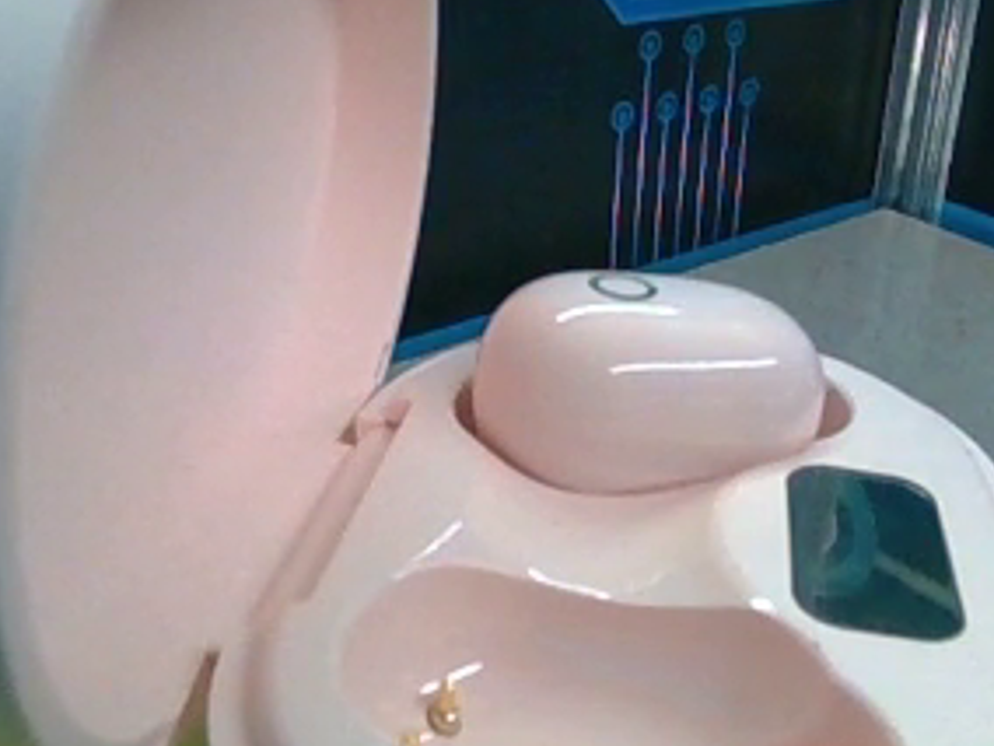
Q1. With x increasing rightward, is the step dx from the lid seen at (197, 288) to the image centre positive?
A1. Yes

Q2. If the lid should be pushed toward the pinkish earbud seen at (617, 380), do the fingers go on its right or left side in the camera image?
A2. Left

